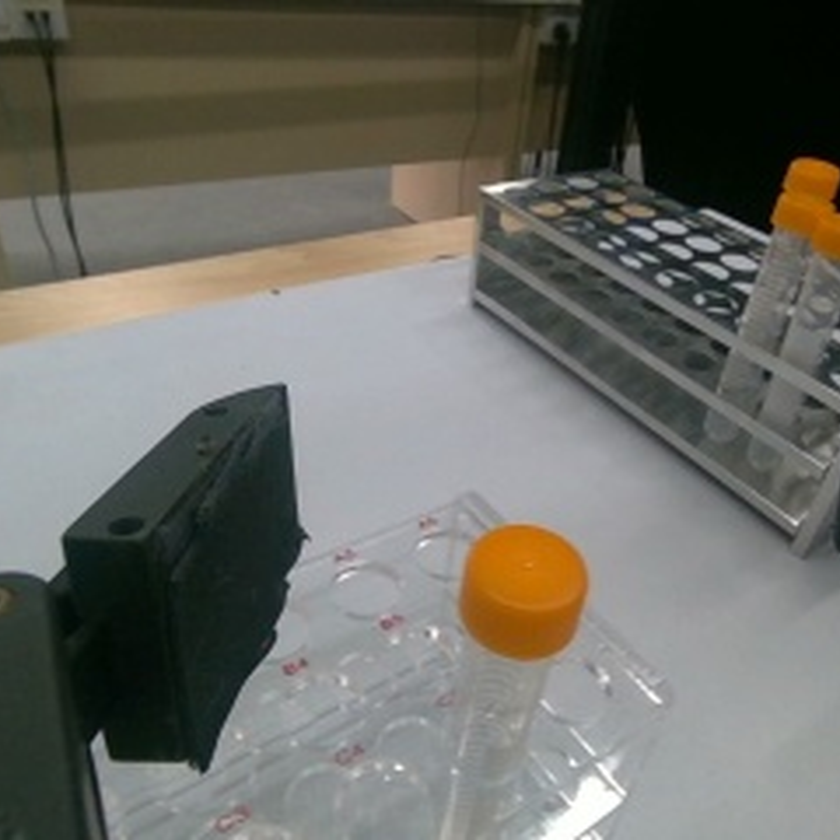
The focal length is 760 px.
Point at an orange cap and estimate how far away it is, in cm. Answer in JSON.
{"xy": [523, 589], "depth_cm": 12.1}
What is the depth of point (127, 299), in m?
0.459
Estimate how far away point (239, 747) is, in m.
0.151
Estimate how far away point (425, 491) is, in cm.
32.2
